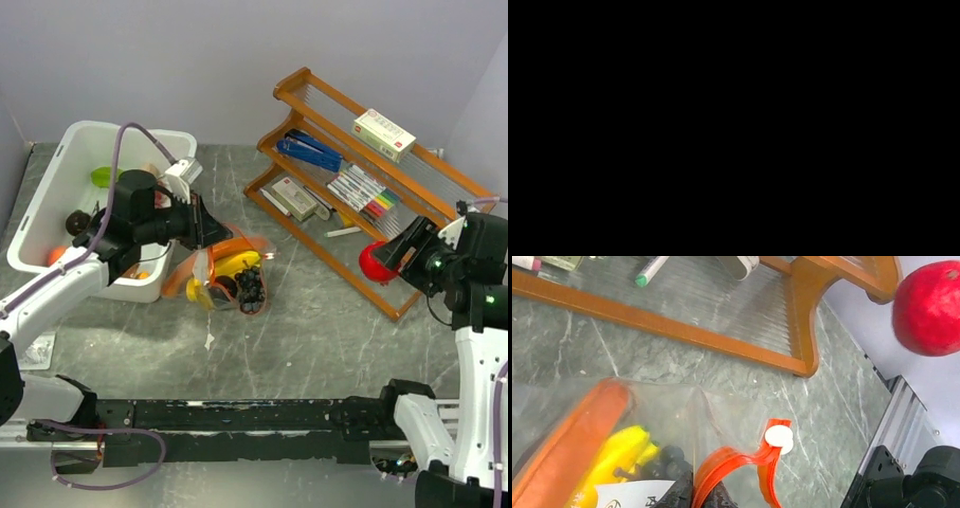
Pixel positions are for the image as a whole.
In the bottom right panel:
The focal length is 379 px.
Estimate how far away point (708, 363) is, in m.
0.46
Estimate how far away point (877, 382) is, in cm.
67.7
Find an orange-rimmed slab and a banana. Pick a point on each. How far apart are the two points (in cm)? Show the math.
Orange-rimmed slab: at (565, 459), depth ≈ 22.2 cm
Banana: at (619, 461), depth ≈ 24.1 cm
Gap in the image plane ≈ 2.7 cm
Depth gap = 24.1 - 22.2 = 1.9 cm
Straight-line distance = sqrt(gap in the image plane^2 + depth gap^2) = sqrt(2.7^2 + 1.9^2) = 3.3 cm
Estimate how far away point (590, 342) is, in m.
0.38
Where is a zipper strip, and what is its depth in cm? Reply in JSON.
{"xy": [717, 461], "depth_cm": 14.1}
